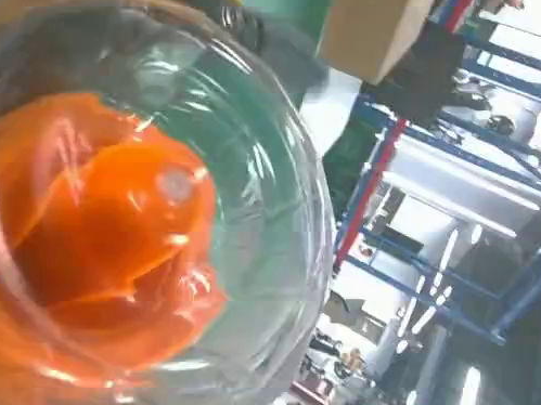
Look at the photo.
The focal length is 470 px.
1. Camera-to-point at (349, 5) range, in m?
0.80
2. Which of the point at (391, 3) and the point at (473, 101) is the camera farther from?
point at (473, 101)
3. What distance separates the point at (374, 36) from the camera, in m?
0.82
